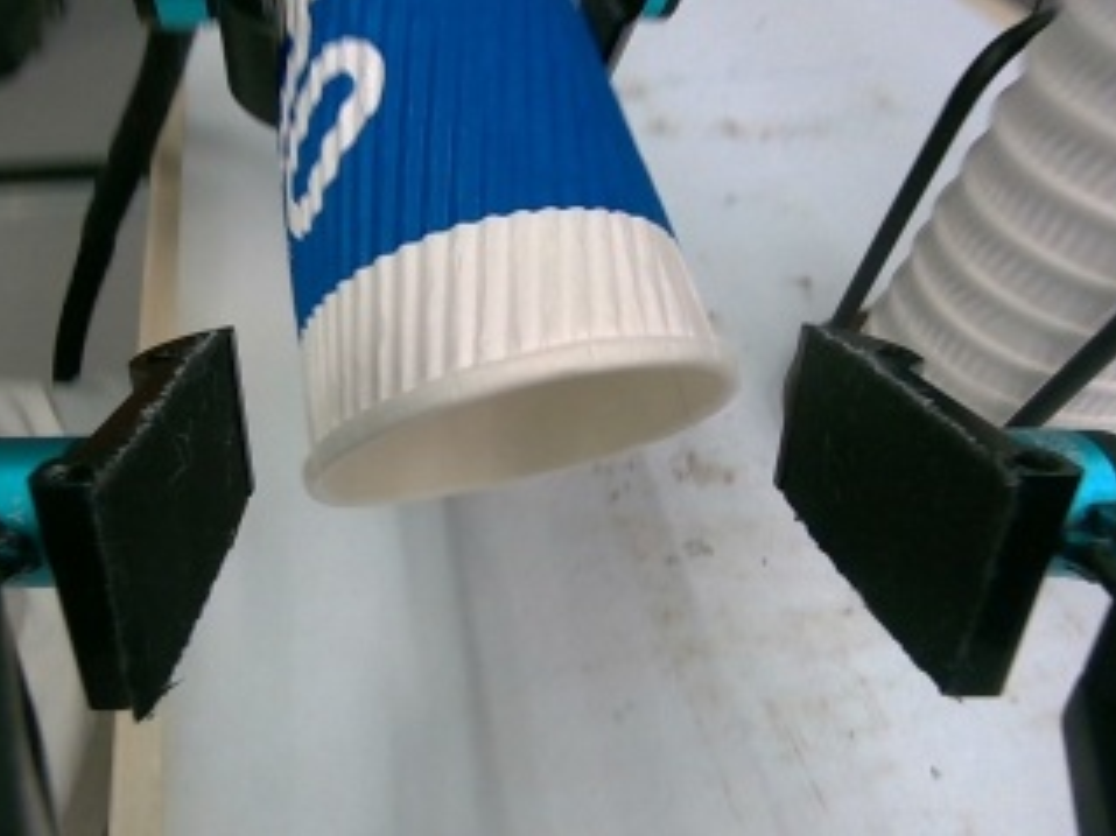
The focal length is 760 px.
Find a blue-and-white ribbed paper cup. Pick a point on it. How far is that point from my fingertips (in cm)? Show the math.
Where the fingertips would meet: at (514, 459), depth ≈ 11.2 cm
Blue-and-white ribbed paper cup: at (512, 351), depth ≈ 9.1 cm
Forward = object depth − fingertip depth = 9.1 − 11.2 = -2.1 cm
Right of the fingertips ≈ -0.2 cm
Down from the fingertips ≈ -1.4 cm
Straight-line distance = √(forward² + right² + down²) = √((-2.1)² + (-0.2)² + (-1.4)²) = 2.5 cm
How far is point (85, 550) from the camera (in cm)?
6.9
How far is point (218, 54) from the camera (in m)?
0.440
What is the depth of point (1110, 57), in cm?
15.8
